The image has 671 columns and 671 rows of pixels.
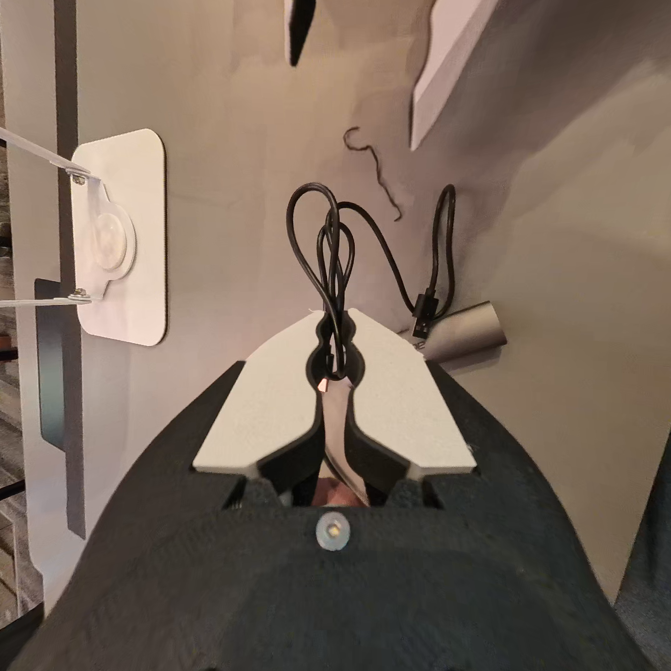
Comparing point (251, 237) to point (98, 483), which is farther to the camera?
point (98, 483)

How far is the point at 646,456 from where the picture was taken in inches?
6.26

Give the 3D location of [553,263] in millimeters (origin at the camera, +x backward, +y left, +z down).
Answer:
(-168, -130, -43)

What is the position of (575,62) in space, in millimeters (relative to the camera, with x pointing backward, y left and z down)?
(-156, -133, -151)

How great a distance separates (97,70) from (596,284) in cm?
51.9

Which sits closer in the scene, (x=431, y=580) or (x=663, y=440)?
(x=431, y=580)

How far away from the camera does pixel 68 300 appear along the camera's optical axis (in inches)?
12.32

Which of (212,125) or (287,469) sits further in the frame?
(212,125)

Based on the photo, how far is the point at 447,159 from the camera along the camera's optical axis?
186 millimetres

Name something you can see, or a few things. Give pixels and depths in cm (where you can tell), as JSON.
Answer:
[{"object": "grey hub", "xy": [468, 334], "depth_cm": 17.8}, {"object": "black USB cable", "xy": [332, 254]}]

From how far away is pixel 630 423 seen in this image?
6.32 inches

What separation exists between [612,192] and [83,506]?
26.82 inches

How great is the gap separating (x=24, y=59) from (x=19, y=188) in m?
0.163

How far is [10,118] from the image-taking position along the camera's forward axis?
1.312 ft

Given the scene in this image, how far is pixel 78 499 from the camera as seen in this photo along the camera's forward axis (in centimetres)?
42.5

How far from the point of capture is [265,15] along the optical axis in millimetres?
228

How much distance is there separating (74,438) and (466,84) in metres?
0.605

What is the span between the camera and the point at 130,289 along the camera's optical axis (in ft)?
1.059
